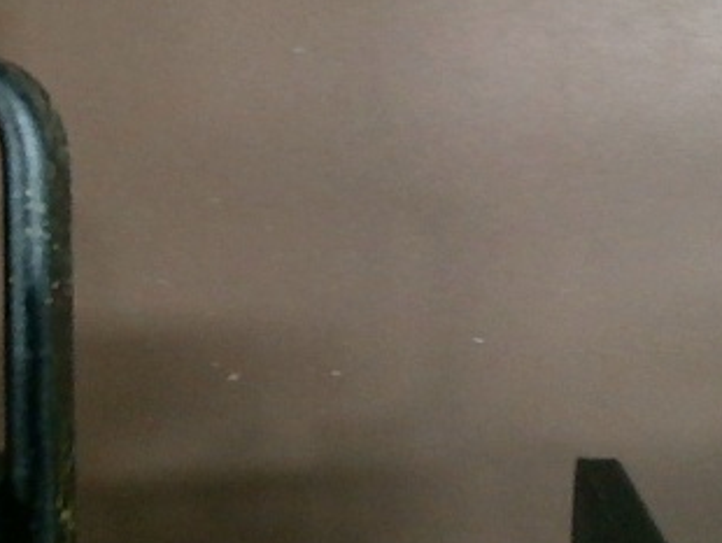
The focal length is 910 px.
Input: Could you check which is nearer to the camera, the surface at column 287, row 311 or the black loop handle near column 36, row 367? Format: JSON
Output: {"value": "black loop handle near column 36, row 367"}
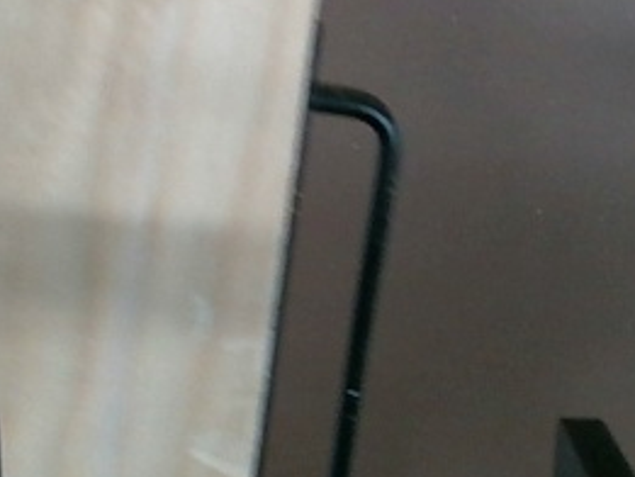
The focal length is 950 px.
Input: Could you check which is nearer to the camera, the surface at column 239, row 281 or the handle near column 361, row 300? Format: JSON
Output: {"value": "surface at column 239, row 281"}
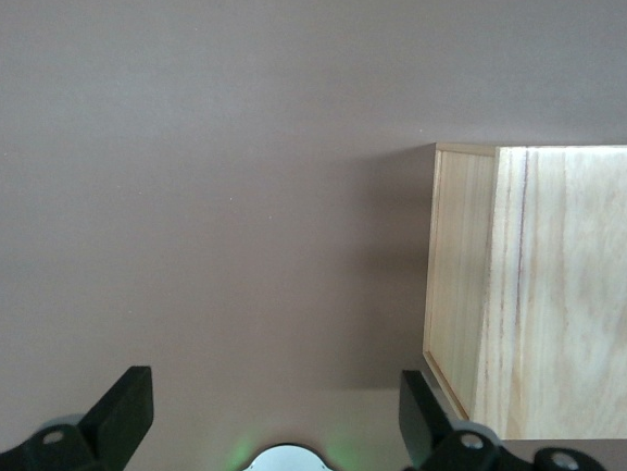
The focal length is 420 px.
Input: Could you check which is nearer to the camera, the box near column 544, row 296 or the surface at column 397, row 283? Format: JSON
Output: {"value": "box near column 544, row 296"}
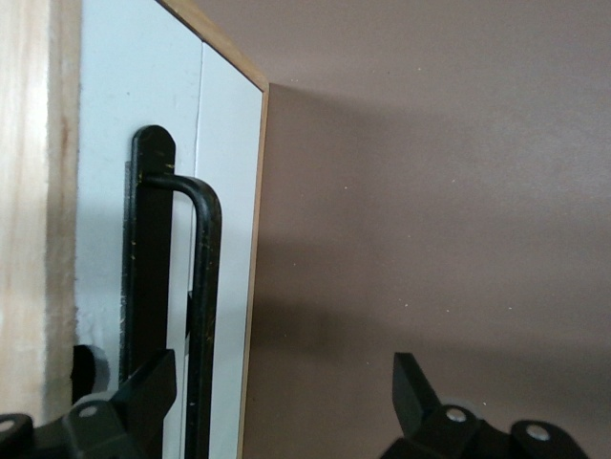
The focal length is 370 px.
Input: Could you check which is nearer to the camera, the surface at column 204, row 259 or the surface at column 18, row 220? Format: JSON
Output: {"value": "surface at column 18, row 220"}
